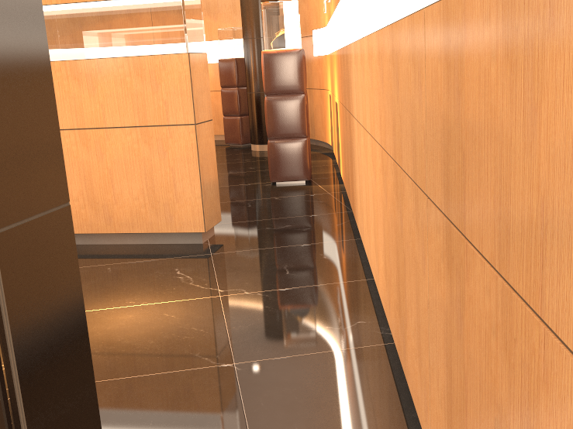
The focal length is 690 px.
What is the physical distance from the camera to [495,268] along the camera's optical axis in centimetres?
123

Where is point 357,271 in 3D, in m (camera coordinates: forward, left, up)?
(4.43, -0.46, -0.37)

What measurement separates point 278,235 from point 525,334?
4464 mm

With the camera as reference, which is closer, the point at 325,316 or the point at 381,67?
the point at 381,67

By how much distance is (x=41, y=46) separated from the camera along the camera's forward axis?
2.06m

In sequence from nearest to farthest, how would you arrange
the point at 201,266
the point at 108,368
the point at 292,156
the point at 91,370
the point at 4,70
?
1. the point at 4,70
2. the point at 91,370
3. the point at 108,368
4. the point at 201,266
5. the point at 292,156

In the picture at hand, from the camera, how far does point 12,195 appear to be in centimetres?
191

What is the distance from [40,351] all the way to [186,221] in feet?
11.0

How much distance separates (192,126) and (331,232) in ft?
4.49

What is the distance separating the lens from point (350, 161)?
18.5 feet

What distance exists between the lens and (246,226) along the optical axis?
19.4 feet

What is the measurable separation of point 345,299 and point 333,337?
1.84 ft

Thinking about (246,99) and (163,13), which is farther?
(246,99)

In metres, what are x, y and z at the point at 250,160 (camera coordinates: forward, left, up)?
(10.14, 0.53, 0.79)

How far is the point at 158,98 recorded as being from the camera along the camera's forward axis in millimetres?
5176

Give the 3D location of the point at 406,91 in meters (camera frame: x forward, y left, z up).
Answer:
(2.25, -0.39, 0.40)

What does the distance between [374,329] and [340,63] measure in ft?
11.8

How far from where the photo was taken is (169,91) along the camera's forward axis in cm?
515

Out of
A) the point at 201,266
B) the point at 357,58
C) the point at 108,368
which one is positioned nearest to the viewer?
the point at 108,368

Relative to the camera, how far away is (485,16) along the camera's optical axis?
1.22 metres

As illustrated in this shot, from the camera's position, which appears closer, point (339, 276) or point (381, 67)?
point (381, 67)

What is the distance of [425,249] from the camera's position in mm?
2024

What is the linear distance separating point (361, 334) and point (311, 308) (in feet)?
1.57
